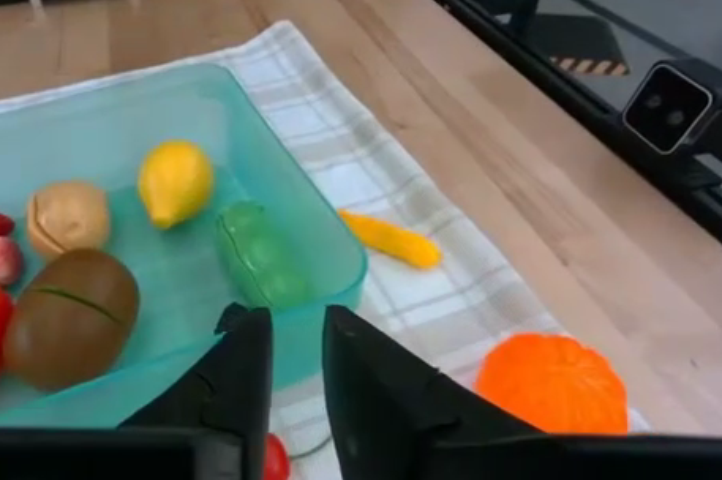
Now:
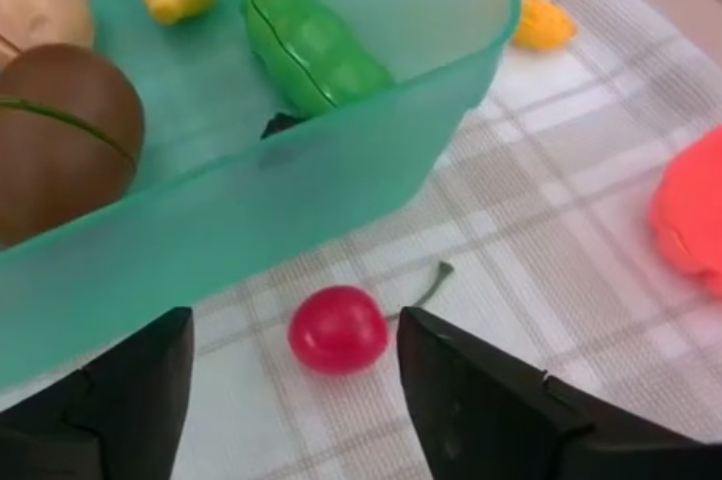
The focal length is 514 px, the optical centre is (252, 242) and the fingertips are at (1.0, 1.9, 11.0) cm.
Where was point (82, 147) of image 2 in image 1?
[95, 323]
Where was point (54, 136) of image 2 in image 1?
[77, 314]
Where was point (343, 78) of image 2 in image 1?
[276, 285]
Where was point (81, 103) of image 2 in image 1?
[97, 291]
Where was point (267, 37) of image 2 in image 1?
[230, 248]
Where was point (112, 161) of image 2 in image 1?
[114, 333]
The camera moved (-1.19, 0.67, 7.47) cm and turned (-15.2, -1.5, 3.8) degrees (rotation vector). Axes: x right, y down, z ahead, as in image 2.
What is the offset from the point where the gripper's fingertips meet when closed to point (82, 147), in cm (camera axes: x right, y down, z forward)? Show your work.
In image 1: (95, 323)
Lens distortion: small
With the camera's turn undone = (95, 323) rotated by (15.2, 1.5, -3.8) degrees = (112, 195)
Shift in y = 195 - 147 = 48 px
Pixels from centre = 195 - 242 = -47 px
Depth = (focal length * move down - pixels from centre * move ahead) / shift = (514 * 0.67 - (-47) * 7.47) / 48 = (344.38 - (-351.09)) / 48 = 695.47 / 48 = 14.5 cm
Right of the camera = (x - centre x) * depth / focal length = (82 - 252) * 14.5 / 514 = -4.8 cm
Down from the camera = (y - centre y) * depth / focal length = (147 - 242) * 14.5 / 514 = -2.7 cm
From the fingertips = (right, down, depth) - fingertips = (-4.8, -2.7, 14.5) - (1.0, 1.9, 11.0) = (-5.8, -4.6, 3.5) cm
If I closed now, would that point be between the fingertips? no
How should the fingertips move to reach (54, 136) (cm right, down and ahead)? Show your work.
In image 1: (77, 314)
Lens distortion: small
With the camera's turn undone = (77, 314) rotated by (15.2, 1.5, -3.8) degrees = (93, 188)
Shift in y = 188 - 136 = 52 px
Pixels from centre = 188 - 242 = -54 px
Depth = (focal length * move down - pixels from centre * move ahead) / shift = (514 * 0.67 - (-54) * 7.47) / 52 = (344.38 - (-403.38)) / 52 = 747.76 / 52 = 14.4 cm
Right of the camera = (x - centre x) * depth / focal length = (54 - 252) * 14.4 / 514 = -5.5 cm
Down from the camera = (y - centre y) * depth / focal length = (136 - 242) * 14.4 / 514 = -3.0 cm
From the fingertips = (right, down, depth) - fingertips = (-5.5, -3.0, 14.4) - (1.0, 1.9, 11.0) = (-6.5, -4.9, 3.4) cm
If I closed now, would that point be between the fingertips? no
